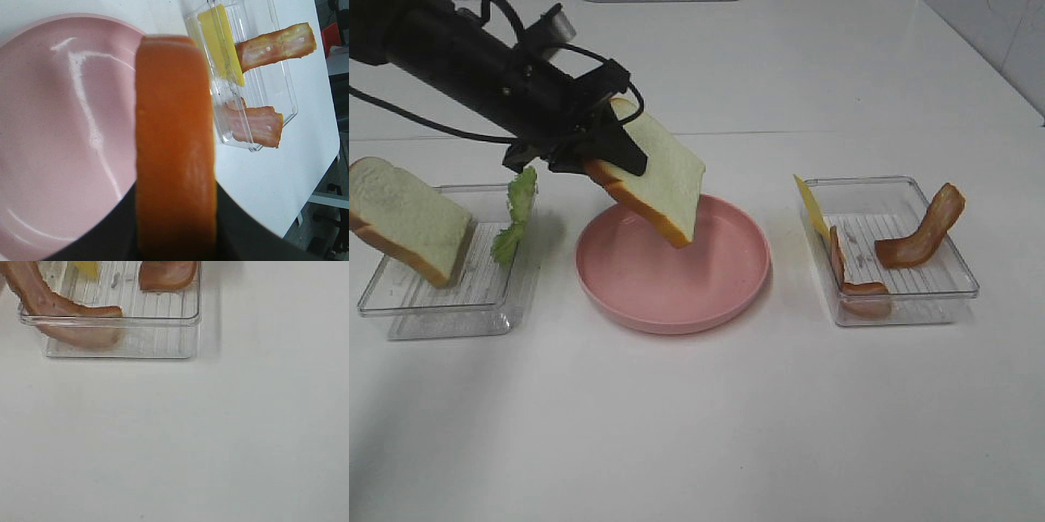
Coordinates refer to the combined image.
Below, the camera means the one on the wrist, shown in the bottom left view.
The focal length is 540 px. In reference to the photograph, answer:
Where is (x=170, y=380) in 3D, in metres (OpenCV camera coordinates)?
(-0.003, -0.009, 0.419)

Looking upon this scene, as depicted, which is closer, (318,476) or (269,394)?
(318,476)

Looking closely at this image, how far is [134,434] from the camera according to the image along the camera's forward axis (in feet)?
1.281

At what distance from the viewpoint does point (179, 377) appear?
0.420 m

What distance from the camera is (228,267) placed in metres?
0.495

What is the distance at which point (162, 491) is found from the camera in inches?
14.25

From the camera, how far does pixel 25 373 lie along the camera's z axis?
1.405 feet

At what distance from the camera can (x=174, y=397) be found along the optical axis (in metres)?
0.409

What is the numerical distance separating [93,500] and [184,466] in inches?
2.55

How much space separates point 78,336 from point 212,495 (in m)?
0.158

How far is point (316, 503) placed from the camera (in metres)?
0.350

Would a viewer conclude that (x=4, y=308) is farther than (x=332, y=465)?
Yes

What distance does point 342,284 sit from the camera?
475 millimetres

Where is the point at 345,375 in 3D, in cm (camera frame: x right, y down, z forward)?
(13.2, -1.2, 41.4)

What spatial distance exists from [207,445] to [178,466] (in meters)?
0.026

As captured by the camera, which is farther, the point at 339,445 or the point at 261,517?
the point at 339,445

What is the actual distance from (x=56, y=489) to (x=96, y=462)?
0.032m
